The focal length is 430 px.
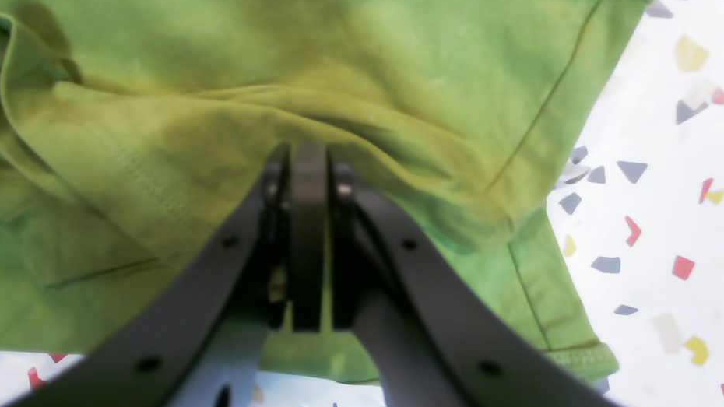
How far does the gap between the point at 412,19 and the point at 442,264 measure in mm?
94

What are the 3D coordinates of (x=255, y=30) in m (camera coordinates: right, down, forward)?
(-0.036, -0.058, 0.142)

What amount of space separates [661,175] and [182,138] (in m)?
0.17

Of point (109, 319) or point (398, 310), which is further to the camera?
point (109, 319)

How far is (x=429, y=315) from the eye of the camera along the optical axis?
0.07 m

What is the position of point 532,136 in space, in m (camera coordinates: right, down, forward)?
(0.056, -0.022, 0.150)

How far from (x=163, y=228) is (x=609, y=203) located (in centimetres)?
16.4

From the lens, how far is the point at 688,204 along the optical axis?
174 mm

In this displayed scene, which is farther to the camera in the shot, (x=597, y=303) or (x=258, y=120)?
(x=597, y=303)

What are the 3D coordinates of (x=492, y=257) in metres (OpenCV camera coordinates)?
(0.045, 0.019, 0.155)

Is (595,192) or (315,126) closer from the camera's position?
(315,126)

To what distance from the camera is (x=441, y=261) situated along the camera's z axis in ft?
0.27

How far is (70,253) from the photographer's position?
145mm

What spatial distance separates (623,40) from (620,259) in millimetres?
81

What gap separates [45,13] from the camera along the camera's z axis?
0.14 metres

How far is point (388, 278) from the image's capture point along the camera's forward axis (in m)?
0.08

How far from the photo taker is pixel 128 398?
49 mm

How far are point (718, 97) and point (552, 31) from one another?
74 mm

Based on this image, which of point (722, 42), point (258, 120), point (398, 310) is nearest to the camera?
point (398, 310)

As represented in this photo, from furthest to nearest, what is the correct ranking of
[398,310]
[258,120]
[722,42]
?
[722,42], [258,120], [398,310]

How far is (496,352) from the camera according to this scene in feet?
0.20

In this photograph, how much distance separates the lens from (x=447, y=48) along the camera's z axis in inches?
5.71

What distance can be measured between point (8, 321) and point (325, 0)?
0.17m
